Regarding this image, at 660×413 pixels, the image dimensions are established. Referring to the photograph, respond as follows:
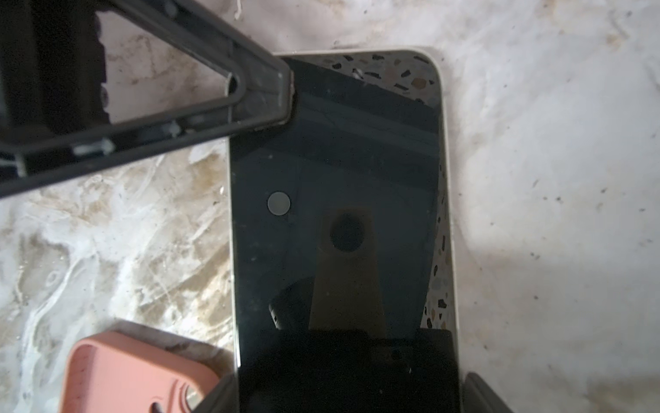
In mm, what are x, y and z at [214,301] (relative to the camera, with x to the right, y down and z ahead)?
(-47, 37, 122)

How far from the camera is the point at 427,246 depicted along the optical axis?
0.09 m

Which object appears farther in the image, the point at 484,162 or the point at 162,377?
the point at 162,377

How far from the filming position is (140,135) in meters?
0.08

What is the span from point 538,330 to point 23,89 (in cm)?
15.1

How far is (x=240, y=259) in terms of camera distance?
3.97 inches

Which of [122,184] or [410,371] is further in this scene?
[122,184]

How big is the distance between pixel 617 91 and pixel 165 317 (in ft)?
0.60

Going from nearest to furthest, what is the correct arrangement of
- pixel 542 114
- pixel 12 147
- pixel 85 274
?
pixel 12 147
pixel 542 114
pixel 85 274

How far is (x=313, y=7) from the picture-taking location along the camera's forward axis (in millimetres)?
121

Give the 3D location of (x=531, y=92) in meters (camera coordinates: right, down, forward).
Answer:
(0.067, -0.035, 0.094)

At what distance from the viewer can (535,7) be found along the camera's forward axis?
9.6 centimetres

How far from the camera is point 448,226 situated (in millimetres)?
95

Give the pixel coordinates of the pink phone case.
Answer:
(122,396)

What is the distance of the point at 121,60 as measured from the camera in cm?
14.8

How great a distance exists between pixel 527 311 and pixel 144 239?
0.15m

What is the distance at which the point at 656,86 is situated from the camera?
3.29 inches

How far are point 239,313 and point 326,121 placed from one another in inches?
2.66
